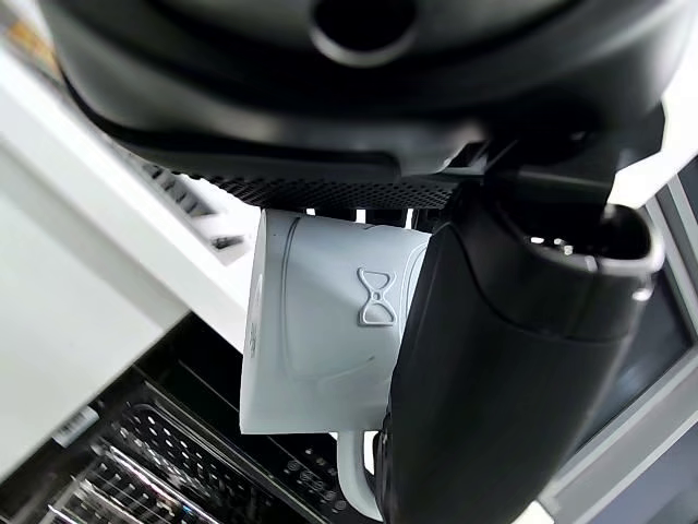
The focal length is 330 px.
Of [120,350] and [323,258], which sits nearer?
[323,258]

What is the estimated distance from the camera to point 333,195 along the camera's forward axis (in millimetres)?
88

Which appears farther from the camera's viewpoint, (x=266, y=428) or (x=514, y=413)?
(x=266, y=428)

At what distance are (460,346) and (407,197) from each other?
41 mm

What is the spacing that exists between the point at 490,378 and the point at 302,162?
53mm

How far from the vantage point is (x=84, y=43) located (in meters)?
0.04

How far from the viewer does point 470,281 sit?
60 mm

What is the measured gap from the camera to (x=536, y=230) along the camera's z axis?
0.185ft

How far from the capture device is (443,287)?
6.7 centimetres

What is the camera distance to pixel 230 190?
0.291ft

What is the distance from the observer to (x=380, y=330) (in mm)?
98

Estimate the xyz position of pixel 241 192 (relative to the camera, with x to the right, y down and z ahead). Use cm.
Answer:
(-3.4, -2.3, 9.2)

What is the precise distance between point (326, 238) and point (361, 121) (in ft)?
0.17

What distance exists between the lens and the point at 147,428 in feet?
1.41

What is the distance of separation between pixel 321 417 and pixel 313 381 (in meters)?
0.01

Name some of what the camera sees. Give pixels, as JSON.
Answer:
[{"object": "mug", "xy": [328, 329]}]

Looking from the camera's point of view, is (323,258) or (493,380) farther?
(323,258)

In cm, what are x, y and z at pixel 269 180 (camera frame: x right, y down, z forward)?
(-2.3, -2.3, 7.8)
